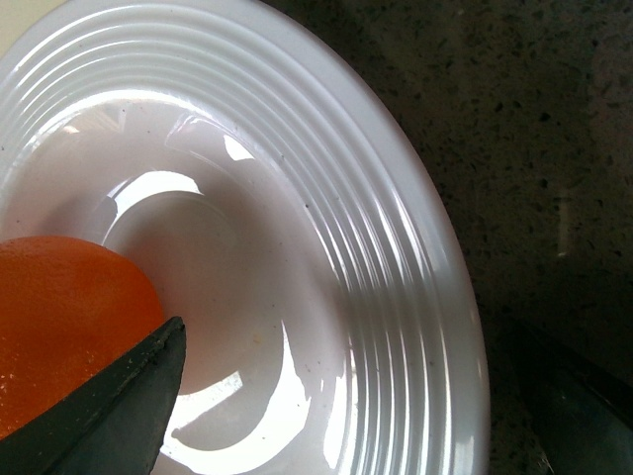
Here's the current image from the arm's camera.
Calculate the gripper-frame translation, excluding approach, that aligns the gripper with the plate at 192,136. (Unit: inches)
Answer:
1.8 inches to the left, 1.5 inches up
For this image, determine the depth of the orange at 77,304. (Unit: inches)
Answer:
about 4.3 inches
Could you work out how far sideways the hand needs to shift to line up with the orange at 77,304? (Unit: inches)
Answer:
2.9 inches to the left
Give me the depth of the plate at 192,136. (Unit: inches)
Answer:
about 4.8 inches
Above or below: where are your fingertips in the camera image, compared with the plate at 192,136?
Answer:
below
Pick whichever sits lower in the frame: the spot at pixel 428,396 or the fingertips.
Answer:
the spot at pixel 428,396
